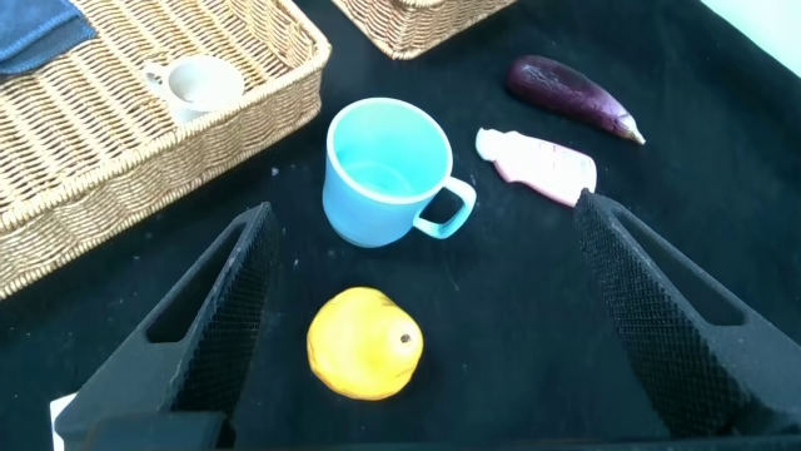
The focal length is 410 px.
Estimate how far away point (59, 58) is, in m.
0.32
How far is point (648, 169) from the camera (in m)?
0.44
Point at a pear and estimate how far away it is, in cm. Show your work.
Location: (363, 342)
Opposite edges: (319, 310), (407, 382)
Apparent size = √((407 - 319)² + (382 - 310)²) = 114 px
Real size ≈ 7.0 cm
Distance = focal length · real size / apparent size = 410 · 7.0 / 114 = 25.2 cm
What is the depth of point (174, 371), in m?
0.07
